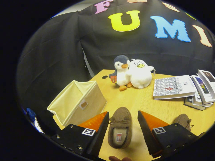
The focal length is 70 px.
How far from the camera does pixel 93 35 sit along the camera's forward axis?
746mm

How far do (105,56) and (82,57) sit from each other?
386 mm

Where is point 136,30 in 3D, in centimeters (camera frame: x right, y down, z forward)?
(22.3, -52.4, 47.7)

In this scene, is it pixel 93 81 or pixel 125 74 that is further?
pixel 125 74

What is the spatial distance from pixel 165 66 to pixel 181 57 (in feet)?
0.68

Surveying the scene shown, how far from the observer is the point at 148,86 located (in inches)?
16.84

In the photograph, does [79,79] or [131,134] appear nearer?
[131,134]

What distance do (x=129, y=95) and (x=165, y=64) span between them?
1.576 feet

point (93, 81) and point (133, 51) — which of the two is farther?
point (133, 51)

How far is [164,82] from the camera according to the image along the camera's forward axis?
33.7 centimetres

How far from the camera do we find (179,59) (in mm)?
375

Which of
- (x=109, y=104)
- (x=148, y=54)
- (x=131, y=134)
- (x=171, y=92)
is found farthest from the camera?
(x=148, y=54)

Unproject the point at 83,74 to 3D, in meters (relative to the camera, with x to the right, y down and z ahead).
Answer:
(-0.363, -0.104, 1.080)

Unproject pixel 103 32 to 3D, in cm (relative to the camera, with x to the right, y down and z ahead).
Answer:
(-7.7, -61.5, 65.0)

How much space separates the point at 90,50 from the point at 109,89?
0.71 metres

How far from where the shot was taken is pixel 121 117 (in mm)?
250

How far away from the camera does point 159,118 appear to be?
0.738ft

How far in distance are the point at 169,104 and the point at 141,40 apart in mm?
617

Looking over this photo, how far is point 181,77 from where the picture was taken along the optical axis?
27.4 centimetres

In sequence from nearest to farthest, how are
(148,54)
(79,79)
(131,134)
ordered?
(131,134), (148,54), (79,79)

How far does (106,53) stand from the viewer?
2.630 feet

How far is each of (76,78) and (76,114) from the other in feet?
2.79

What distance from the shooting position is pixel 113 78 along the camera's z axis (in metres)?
0.46
